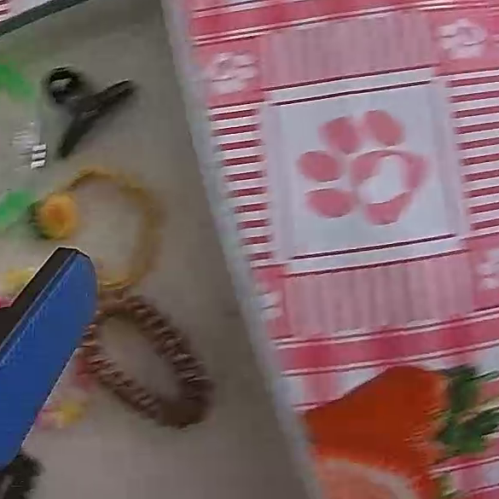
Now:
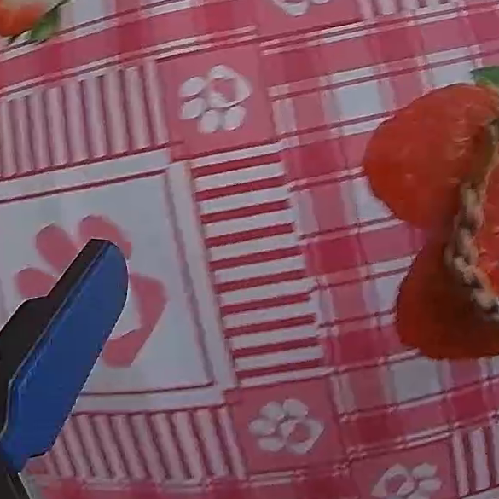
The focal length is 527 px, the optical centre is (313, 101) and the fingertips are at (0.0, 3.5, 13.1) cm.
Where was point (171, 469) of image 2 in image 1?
[414, 312]
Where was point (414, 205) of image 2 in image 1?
out of view
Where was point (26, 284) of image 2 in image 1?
[309, 164]
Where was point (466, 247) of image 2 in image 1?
out of view
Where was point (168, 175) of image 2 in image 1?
[432, 84]
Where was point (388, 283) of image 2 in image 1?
out of view
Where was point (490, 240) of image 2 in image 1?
out of view
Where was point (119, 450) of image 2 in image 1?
[371, 299]
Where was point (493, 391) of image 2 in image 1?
out of view
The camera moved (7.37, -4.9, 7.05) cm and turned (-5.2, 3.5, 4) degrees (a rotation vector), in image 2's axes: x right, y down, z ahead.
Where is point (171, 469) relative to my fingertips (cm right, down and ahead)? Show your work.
Same point in image 1: (414, 312)
Lens distortion: too large to triangulate
Estimated depth ≈ 12.4 cm
Right of the camera ≈ -4.2 cm
Down from the camera ≈ 10.9 cm
From the fingertips = (right, down, depth) - fingertips = (-4.2, 10.9, 12.4) - (0.0, 3.5, 13.1) = (-4.2, 7.4, -0.7) cm
Is that point where the fingertips would close? no
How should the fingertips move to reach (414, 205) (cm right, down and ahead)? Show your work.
Same point in image 1: out of view, so can't triangulate
Estimated depth ≈ 13.7 cm
Right of the camera = (x - centre x) * depth / focal length = (414 - 313) * 13.7 / 527 = 2.6 cm
Down from the camera = (y - centre y) * depth / focal length = (205 - 101) * 13.7 / 527 = 2.7 cm
From the fingertips = (right, down, depth) - fingertips = (2.6, 2.7, 13.7) - (0.0, 3.5, 13.1) = (2.6, -0.8, 0.6) cm
Is that point where the fingertips would close? maybe
